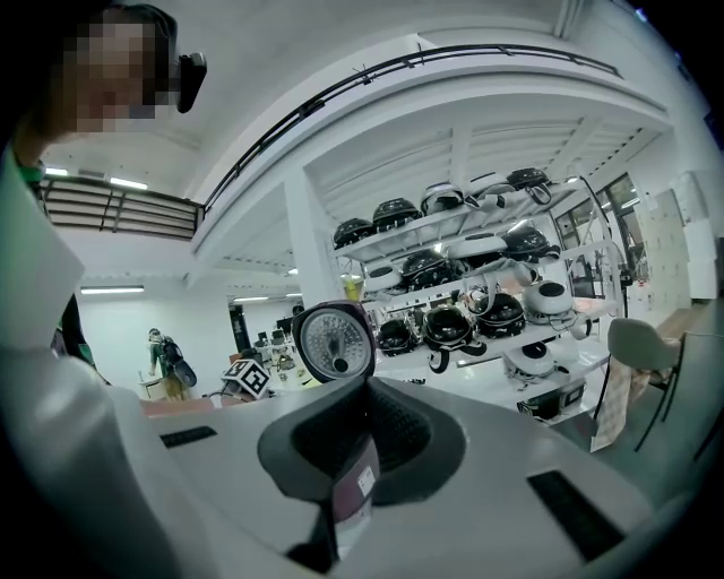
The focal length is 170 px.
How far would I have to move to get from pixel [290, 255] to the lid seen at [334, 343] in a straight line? The actual distance between pixel [290, 255] and the lid seen at [334, 343] is close to 361.7 centimeters.
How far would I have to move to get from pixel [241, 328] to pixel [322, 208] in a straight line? The actual distance between pixel [241, 328] and pixel [322, 208] is close to 543.2 centimeters.
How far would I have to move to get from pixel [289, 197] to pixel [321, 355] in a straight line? The actual distance between pixel [289, 197] and pixel [321, 355] is close to 132.6 centimeters.
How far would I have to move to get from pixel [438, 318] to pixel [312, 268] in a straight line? The actual distance between pixel [438, 318] and pixel [312, 268] is close to 94.3 centimeters.
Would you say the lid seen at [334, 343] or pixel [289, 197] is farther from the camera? Of the lid seen at [334, 343] and pixel [289, 197], the more distant from the viewpoint is pixel [289, 197].
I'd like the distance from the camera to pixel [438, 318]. Measured from the camera, pixel [438, 318] is 114.6 centimeters away.
